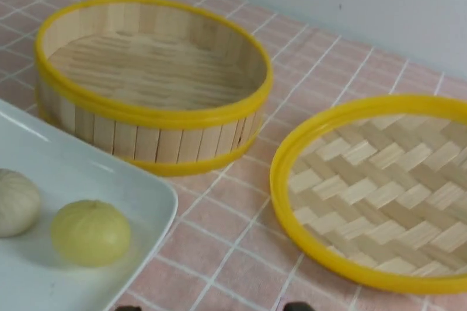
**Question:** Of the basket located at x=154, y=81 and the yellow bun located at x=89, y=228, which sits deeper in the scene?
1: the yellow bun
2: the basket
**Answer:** 2: the basket

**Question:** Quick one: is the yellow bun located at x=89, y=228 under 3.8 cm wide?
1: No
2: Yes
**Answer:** 1: No

